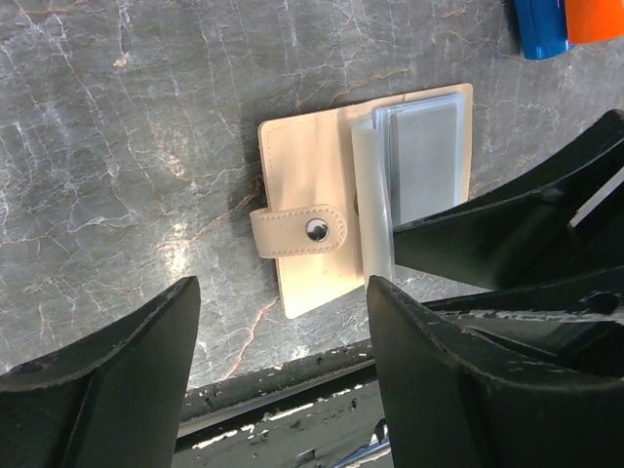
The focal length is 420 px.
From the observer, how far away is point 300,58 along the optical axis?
0.205 metres

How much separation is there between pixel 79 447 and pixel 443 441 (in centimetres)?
6.4

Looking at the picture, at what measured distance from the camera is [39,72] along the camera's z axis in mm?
147

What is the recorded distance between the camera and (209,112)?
0.187m

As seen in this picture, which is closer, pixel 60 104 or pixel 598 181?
pixel 60 104

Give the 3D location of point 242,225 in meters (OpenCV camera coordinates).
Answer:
(-0.035, -0.004, 0.211)

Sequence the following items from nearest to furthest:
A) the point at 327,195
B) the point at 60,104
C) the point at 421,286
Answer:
1. the point at 60,104
2. the point at 327,195
3. the point at 421,286

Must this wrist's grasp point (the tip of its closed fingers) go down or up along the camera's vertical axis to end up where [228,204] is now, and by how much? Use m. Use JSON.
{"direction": "up", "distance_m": 0.033}

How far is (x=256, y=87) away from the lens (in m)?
0.196

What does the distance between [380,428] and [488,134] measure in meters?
0.232

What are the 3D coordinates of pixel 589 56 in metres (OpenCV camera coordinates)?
(0.223, -0.144, 0.351)

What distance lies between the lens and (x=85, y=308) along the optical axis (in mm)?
177

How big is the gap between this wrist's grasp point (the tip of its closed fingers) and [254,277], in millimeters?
78

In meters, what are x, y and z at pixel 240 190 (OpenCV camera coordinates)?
(-0.035, -0.021, 0.206)

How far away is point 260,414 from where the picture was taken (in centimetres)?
25.5

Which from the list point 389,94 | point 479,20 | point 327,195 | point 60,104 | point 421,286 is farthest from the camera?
point 421,286

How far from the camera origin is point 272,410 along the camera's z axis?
259 millimetres

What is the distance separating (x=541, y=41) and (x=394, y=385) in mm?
260

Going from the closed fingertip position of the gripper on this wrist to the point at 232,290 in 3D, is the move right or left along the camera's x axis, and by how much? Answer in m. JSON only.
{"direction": "left", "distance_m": 0.031}

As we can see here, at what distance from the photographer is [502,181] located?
330 millimetres

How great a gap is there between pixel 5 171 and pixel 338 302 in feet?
0.605

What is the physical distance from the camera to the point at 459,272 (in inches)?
8.74

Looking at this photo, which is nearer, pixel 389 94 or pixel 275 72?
pixel 275 72

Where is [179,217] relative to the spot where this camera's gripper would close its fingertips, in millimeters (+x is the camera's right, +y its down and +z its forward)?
(-51, -26, 43)

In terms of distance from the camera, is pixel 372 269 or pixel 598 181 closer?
pixel 598 181

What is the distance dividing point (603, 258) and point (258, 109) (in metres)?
0.162

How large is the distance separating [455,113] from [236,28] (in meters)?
0.145
